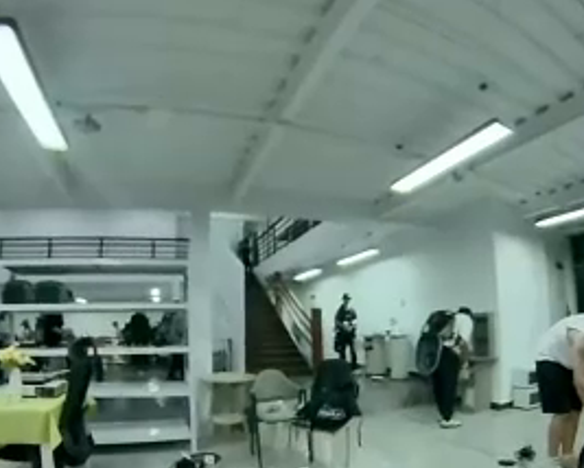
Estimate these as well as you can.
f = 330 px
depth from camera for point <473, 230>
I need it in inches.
About 176 in.
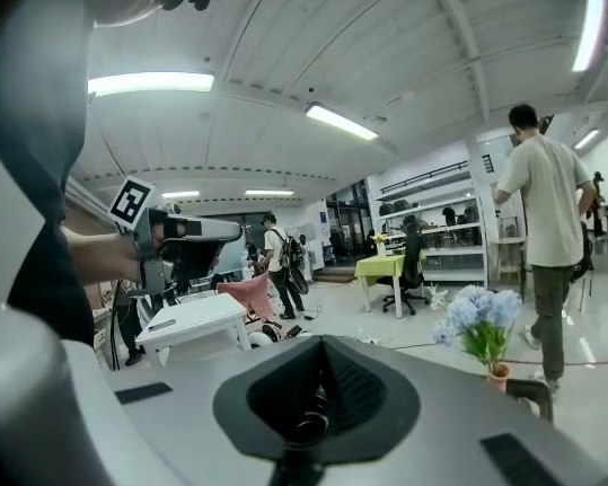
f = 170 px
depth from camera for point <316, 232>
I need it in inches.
About 219 in.
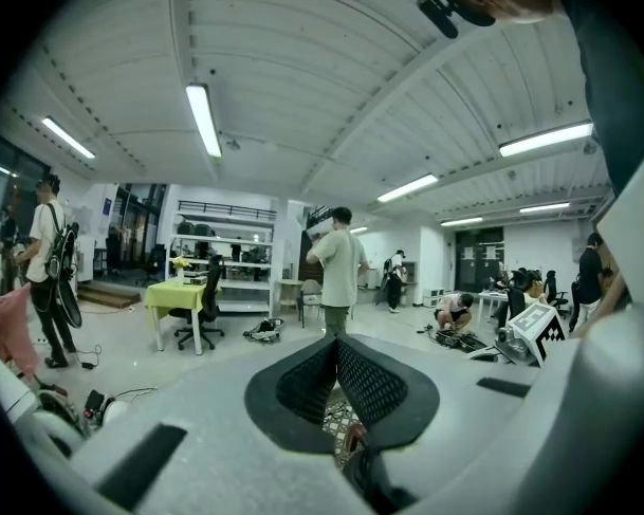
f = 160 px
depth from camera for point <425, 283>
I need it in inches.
About 163 in.
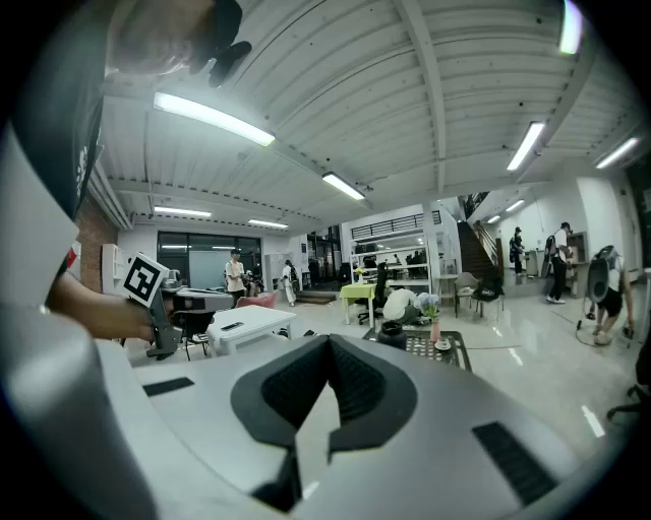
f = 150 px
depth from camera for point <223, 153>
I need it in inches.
About 65 in.
